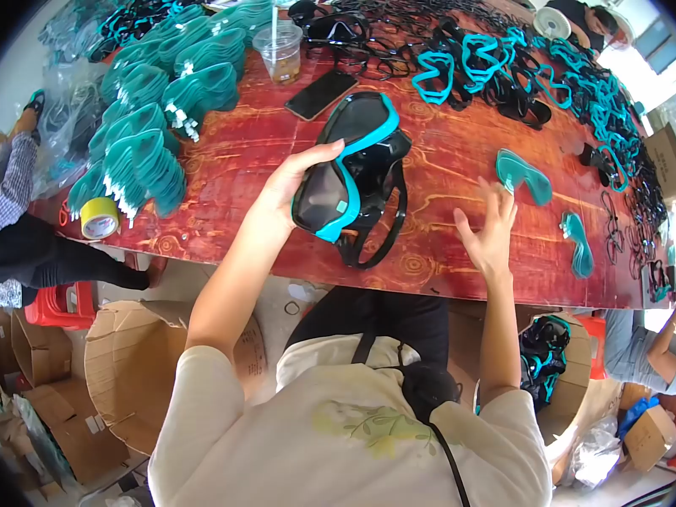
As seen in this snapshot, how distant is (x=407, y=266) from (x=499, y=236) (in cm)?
15.6

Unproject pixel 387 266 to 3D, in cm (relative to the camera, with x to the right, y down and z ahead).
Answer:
(7.9, 2.0, 41.4)

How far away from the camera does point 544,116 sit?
1.415 ft

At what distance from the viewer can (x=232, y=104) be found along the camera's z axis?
0.435 metres

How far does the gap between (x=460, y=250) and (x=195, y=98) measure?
0.587 metres

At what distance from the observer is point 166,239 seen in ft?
1.362

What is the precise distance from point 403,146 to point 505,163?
317 mm

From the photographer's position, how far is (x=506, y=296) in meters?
0.331

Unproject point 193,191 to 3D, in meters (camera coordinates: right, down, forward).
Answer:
(-0.275, -0.119, 0.430)

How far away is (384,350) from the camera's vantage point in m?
0.442

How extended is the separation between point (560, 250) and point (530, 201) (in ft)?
0.452

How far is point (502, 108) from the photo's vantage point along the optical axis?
0.452 meters

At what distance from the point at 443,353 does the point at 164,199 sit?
651 millimetres

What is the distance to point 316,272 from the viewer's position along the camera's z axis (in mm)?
407

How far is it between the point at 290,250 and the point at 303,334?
0.234 m

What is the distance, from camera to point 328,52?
470mm

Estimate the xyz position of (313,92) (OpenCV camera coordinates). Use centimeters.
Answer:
(-6.3, -39.7, 55.0)

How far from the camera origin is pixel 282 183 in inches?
10.14
